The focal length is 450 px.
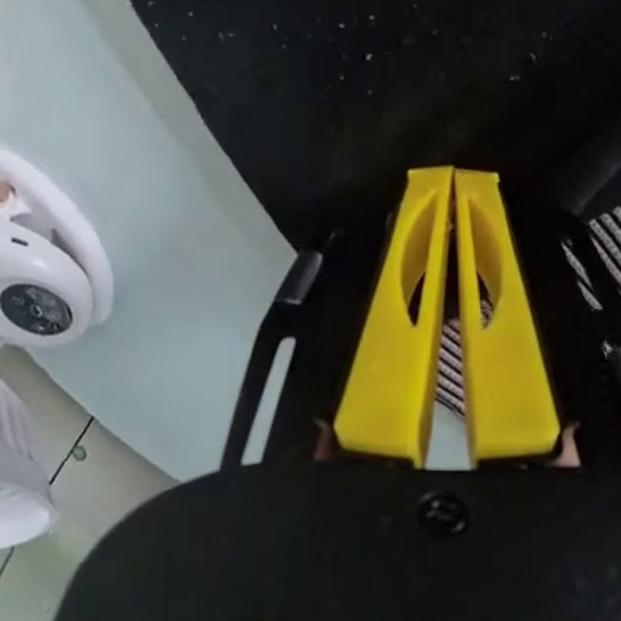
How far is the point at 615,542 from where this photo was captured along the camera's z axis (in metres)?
0.044

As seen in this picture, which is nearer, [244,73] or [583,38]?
[583,38]

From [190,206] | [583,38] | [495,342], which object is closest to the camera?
[495,342]

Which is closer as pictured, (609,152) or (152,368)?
(609,152)

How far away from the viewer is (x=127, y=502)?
0.495 m

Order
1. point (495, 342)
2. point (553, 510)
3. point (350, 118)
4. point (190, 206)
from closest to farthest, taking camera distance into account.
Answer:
1. point (553, 510)
2. point (495, 342)
3. point (350, 118)
4. point (190, 206)

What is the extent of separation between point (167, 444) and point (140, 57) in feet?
1.089

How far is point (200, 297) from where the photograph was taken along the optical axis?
0.867 ft

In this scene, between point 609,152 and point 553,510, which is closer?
point 553,510

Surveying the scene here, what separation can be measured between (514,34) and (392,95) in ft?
0.167

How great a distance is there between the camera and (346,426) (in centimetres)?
7.2

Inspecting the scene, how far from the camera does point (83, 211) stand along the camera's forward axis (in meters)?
0.251

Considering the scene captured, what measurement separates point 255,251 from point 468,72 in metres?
0.136

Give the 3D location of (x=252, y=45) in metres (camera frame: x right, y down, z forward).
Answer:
(-0.027, -0.096, 0.150)

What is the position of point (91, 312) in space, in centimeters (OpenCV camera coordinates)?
(-14.5, 0.9, 29.0)

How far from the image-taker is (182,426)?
1.240ft

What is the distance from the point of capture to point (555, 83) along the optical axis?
0.414 feet

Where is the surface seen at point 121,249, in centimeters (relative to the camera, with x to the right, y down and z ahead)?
(-11.3, -2.9, 26.1)

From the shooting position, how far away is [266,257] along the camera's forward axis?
23.0cm

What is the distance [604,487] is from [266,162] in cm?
16.6

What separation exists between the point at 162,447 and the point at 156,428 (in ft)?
0.113

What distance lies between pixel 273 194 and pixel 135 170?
0.084m

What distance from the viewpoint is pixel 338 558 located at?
2.13 inches
